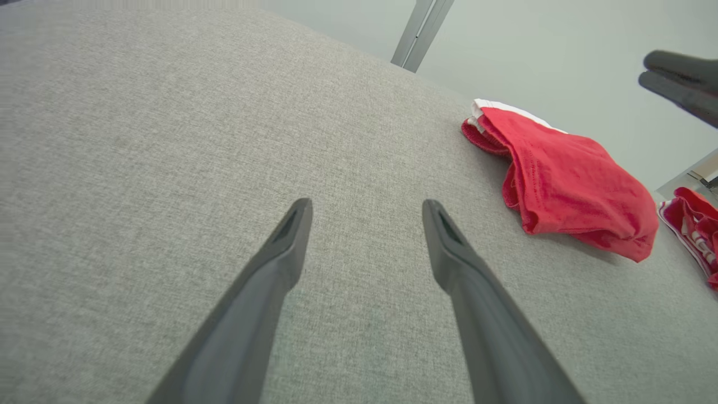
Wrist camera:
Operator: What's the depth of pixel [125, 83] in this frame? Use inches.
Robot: 7.3 in.
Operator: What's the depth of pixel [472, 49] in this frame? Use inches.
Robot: 25.8 in.
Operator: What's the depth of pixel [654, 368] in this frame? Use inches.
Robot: 7.7 in.
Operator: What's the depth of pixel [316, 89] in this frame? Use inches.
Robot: 10.3 in.
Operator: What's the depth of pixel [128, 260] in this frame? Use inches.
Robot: 4.9 in.
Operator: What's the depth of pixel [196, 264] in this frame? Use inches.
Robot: 5.3 in.
